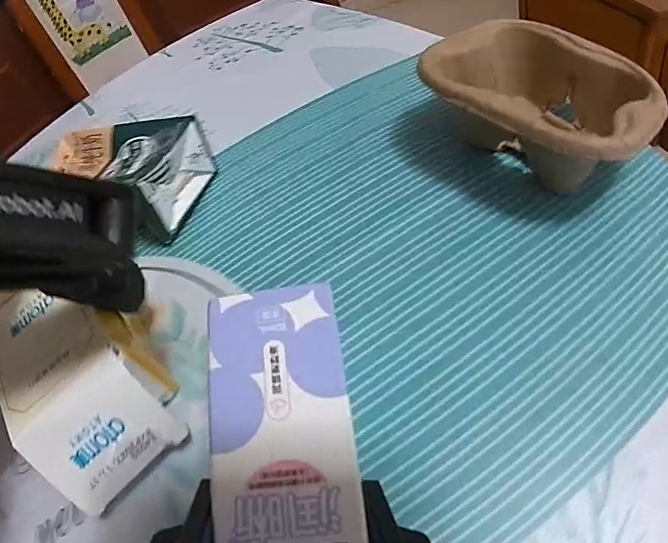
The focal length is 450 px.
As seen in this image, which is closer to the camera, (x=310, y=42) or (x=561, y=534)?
(x=561, y=534)

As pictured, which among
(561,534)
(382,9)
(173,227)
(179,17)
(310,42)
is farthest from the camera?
(382,9)

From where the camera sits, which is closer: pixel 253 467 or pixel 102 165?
pixel 253 467

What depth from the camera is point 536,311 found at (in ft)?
0.493

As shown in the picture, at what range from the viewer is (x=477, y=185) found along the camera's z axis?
192 millimetres

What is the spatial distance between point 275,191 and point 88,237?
0.130 m

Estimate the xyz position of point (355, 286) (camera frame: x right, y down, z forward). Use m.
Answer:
(0.008, 0.006, 0.171)

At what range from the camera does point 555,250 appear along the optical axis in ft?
0.539

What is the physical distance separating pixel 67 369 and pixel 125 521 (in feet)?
0.206

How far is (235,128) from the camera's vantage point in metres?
0.258

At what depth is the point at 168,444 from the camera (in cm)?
13.2

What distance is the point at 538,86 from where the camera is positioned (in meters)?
0.196

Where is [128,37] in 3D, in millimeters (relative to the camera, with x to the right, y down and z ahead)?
(-767, -996, 1501)

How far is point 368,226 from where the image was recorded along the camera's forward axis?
188 mm

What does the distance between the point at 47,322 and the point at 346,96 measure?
20.4cm

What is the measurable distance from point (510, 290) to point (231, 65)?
274mm

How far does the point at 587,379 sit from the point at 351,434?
0.088 m

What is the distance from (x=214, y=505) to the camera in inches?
3.49

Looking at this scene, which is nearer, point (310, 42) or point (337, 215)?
point (337, 215)

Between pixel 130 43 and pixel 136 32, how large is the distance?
0.052 metres

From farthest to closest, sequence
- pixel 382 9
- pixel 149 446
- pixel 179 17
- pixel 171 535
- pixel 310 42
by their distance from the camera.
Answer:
pixel 382 9 > pixel 179 17 > pixel 310 42 > pixel 149 446 > pixel 171 535

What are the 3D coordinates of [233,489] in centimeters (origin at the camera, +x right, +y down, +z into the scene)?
(-2.3, 4.9, 9.1)

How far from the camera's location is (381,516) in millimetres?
92
